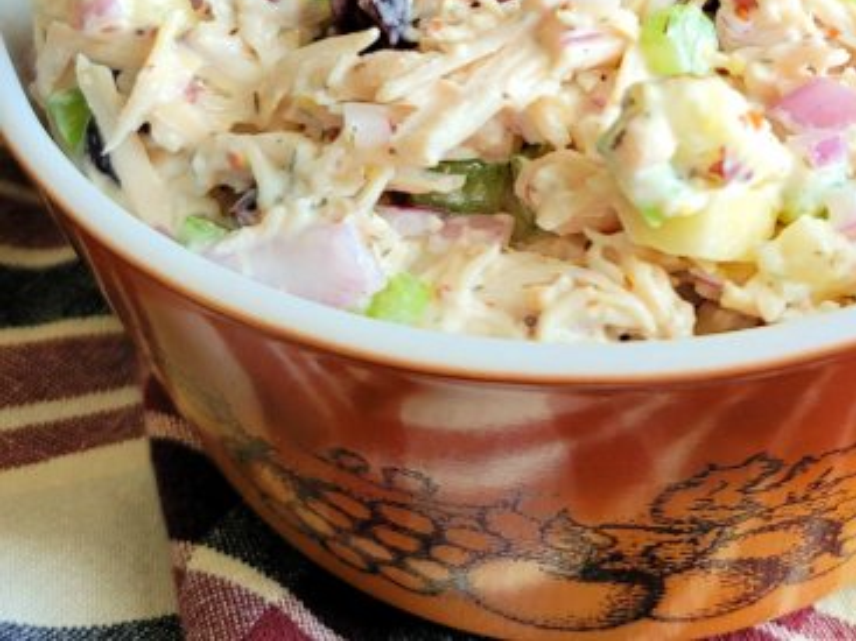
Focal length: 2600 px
### Determine the length of the diced red onion at pixel (309, 262). (in centimeters) No need to be exact. Digits only.
2

### What is the depth value of the diced red onion at pixel (309, 262)? (in centimeters) No need to be exact. Digits only.
34

